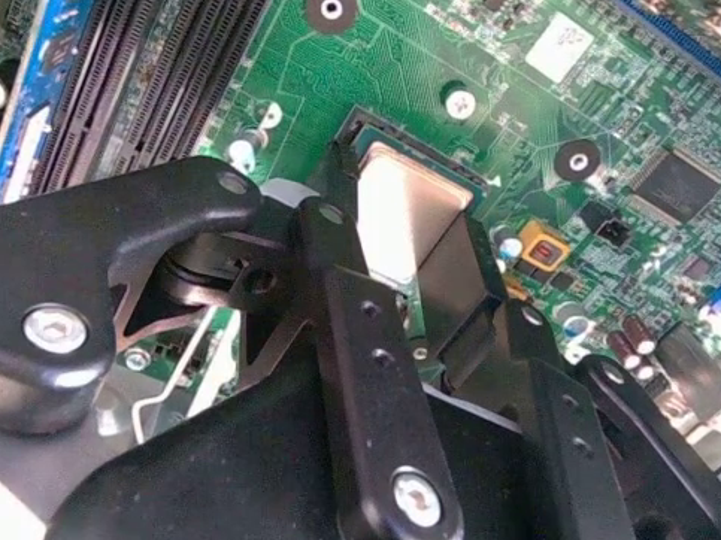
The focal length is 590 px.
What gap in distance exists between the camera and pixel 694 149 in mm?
155

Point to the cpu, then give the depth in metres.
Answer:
(397,214), 0.150 metres

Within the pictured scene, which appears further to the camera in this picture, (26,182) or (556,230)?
(556,230)

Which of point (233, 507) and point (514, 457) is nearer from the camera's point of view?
point (233, 507)

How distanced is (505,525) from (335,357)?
0.031m

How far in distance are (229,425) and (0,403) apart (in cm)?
2.5

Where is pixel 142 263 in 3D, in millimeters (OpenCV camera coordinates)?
(-34, -1, 92)

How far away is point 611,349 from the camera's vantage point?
0.622 ft

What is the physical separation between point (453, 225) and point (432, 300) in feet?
0.064

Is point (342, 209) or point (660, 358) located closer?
point (342, 209)

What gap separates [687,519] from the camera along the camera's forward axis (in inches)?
3.99

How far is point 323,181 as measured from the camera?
0.435 feet

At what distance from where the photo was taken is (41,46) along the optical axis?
0.104m

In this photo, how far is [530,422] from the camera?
95 millimetres

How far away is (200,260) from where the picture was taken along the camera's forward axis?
10.6 centimetres

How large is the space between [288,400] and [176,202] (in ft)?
0.134

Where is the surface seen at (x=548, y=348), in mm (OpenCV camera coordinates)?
(37, 15, 118)

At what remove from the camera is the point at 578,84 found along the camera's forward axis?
14.4cm
